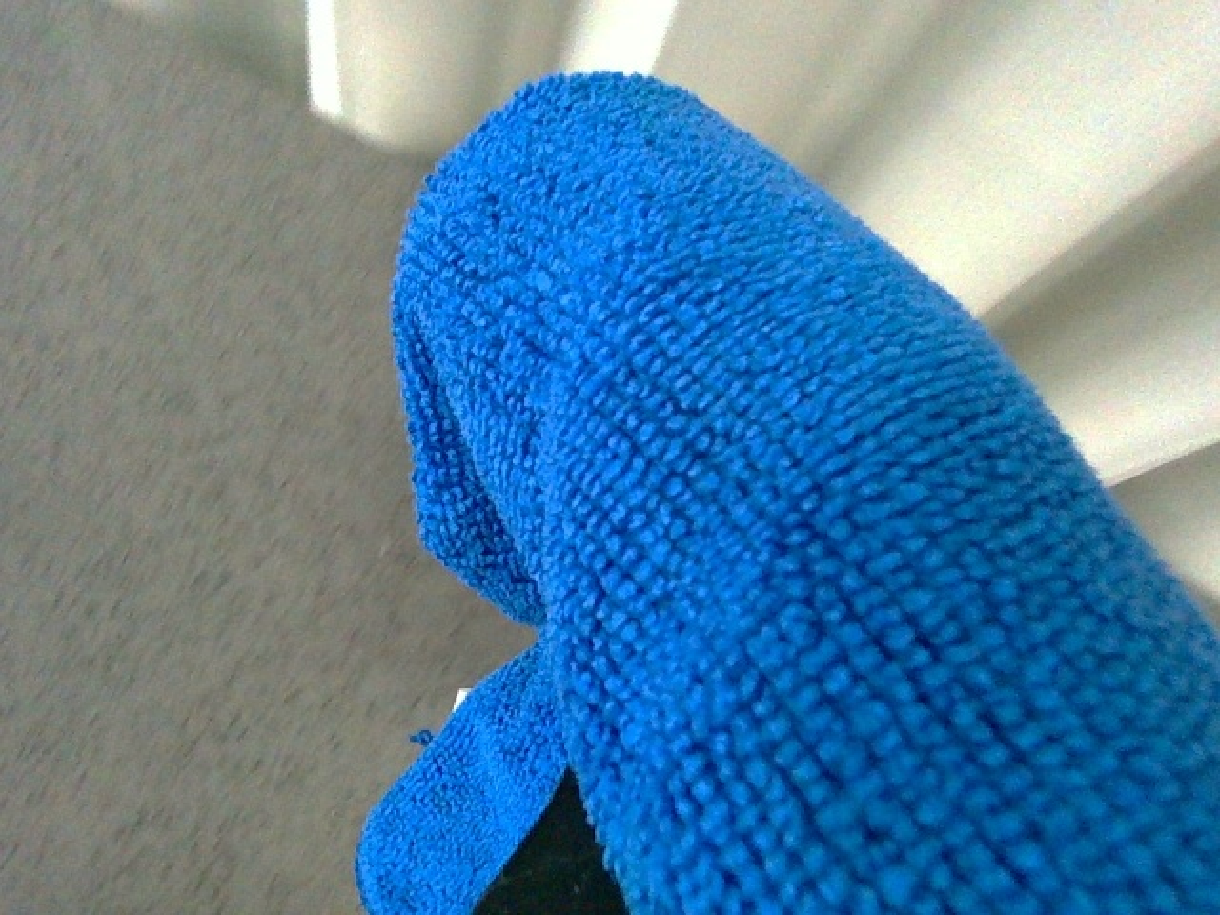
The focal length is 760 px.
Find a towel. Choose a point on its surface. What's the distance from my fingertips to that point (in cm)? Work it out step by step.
Where the fingertips would meet: pixel (669, 638), depth ~ 10.0 cm
Towel: pixel (763, 536), depth ~ 6.2 cm
Ahead = object depth - fingertip depth = 6.2 - 10.0 = -3.8 cm
Right of the fingertips ~ 0.5 cm
Down from the fingertips ~ -1.7 cm
Distance = sqrt(ahead**2 + right**2 + down**2) = sqrt((-3.8)**2 + 0.5**2 + (-1.7)**2) = 4.2 cm
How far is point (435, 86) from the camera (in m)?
0.416
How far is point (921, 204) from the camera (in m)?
0.351
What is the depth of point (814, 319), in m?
0.070
